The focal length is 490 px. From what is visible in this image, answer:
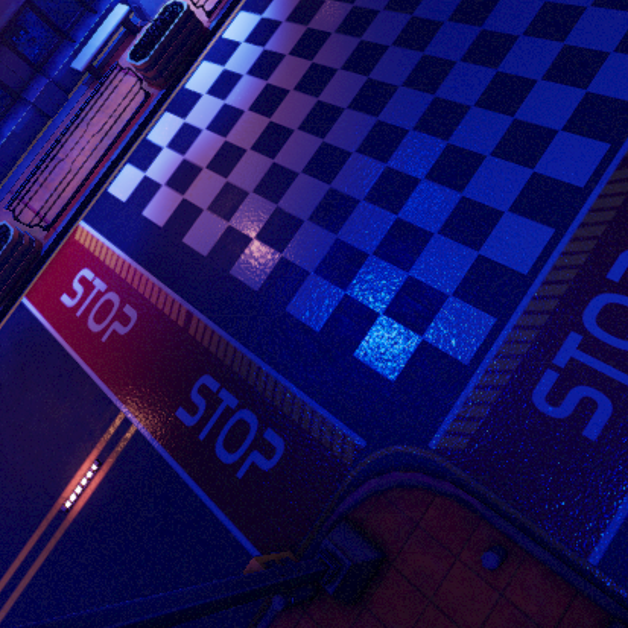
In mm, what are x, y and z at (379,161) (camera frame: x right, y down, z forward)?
(1394, -3190, 10096)

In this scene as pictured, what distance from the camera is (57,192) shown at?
47.6ft

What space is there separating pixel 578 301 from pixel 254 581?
241 inches

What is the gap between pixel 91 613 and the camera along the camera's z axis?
11.4 ft

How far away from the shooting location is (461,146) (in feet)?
30.7

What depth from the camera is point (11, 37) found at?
15.0 metres

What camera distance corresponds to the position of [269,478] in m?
8.77

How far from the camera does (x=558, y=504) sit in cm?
671

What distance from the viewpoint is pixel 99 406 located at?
11.1 m

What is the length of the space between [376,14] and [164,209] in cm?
704

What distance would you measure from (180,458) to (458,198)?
24.2ft

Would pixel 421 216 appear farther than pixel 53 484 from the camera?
No

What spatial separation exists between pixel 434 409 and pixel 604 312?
303 cm

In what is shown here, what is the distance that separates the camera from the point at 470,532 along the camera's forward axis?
6.91 meters

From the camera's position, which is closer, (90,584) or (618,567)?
(618,567)

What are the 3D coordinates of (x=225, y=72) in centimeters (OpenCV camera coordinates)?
(-237, -661, 1337)

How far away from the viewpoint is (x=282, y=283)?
398 inches

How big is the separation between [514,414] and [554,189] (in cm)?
399

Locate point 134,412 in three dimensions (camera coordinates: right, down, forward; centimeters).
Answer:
(-380, 210, 1065)

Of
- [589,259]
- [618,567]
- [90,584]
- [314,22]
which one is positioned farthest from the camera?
[314,22]

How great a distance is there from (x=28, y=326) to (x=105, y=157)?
508 centimetres

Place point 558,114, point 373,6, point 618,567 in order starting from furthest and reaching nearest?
point 373,6 > point 558,114 > point 618,567

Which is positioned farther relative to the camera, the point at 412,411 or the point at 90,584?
the point at 90,584
